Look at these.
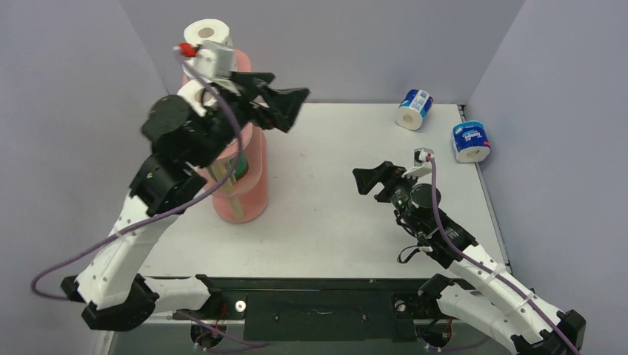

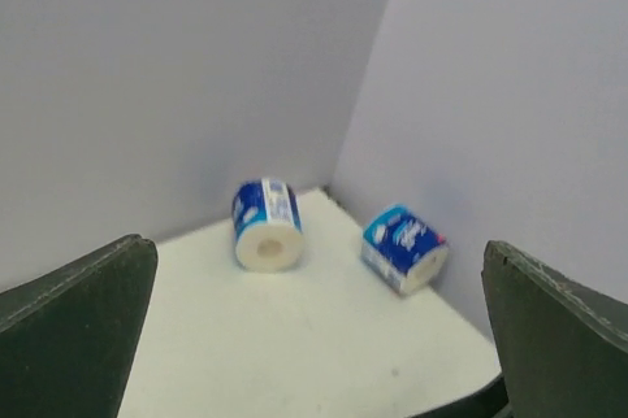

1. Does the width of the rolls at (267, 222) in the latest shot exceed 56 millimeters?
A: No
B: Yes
B
